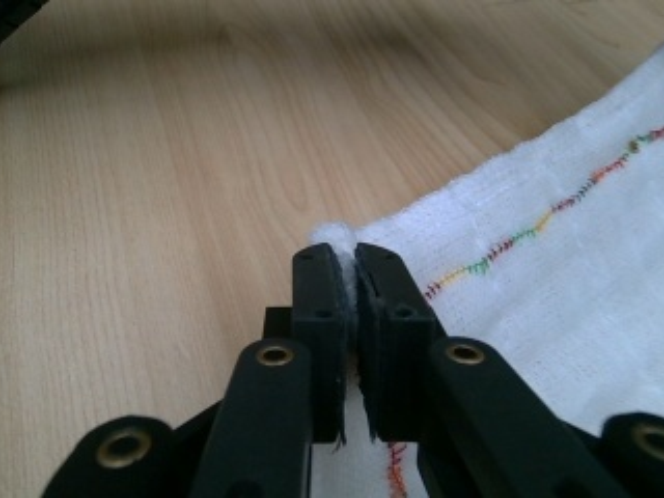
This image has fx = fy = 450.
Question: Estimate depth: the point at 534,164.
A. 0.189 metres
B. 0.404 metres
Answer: A.

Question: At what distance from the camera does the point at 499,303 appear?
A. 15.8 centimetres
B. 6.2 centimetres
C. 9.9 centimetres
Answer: A.

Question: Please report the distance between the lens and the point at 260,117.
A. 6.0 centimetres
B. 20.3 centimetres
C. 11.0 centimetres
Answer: B.

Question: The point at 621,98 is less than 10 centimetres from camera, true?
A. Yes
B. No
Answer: B.

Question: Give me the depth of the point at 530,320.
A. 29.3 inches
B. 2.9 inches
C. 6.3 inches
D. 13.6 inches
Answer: C.

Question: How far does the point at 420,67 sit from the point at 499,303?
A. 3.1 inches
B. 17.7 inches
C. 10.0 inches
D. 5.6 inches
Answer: D.

